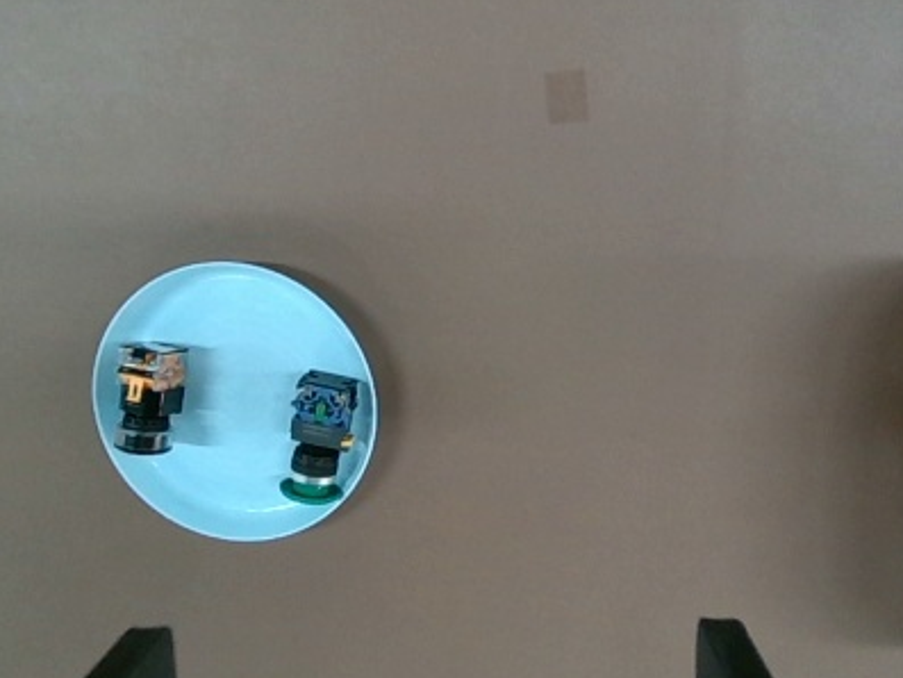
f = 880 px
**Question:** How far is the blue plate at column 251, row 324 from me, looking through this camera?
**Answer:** 55.3 cm

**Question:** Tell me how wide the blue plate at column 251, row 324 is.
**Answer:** 17.9 cm

